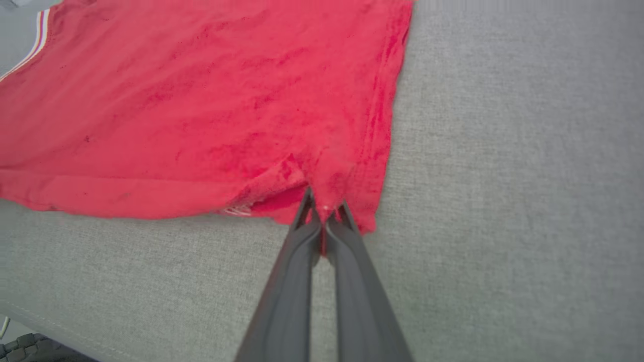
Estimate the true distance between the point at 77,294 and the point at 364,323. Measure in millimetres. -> 212 millimetres
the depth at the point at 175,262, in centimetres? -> 15.4 centimetres
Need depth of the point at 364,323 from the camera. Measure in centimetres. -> 5.5 centimetres
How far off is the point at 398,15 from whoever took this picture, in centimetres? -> 19.7 centimetres
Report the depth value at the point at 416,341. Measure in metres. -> 0.121 metres
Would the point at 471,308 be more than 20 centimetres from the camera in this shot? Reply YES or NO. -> NO
